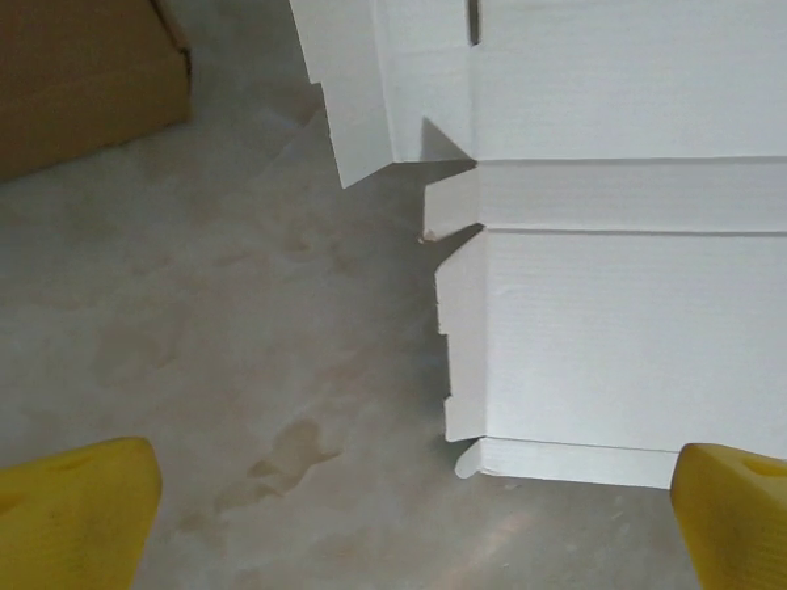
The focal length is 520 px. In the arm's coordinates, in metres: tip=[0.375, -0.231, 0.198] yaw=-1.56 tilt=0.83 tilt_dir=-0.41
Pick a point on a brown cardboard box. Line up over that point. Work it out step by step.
Brown cardboard box: at (95, 53)
Spot straight below the gripper: (262, 444)
Offset right in the image ~ -0.090 m
Offset up in the image ~ 0.158 m
Image right, in the arm's axes = (cos(yaw), sin(yaw)) = (cos(-1.56), sin(-1.56)) = (0.011, -1.000)
Image up, in the arm's axes = (-sin(yaw), cos(yaw)) = (1.000, 0.011)
Move = offset right * image right + offset up * image up = -0.090 * (0.011, -1.000) + 0.158 * (1.000, 0.011) = (0.157, 0.092) m
Goal = tip + move = (0.375, -0.231) + (0.157, 0.092) = (0.532, -0.139) m
Distance to move = sqrt(0.157**2 + 0.092**2) = 0.182 m
Lined up already (within 0.02 m)? 0.182 >= 0.02, so no
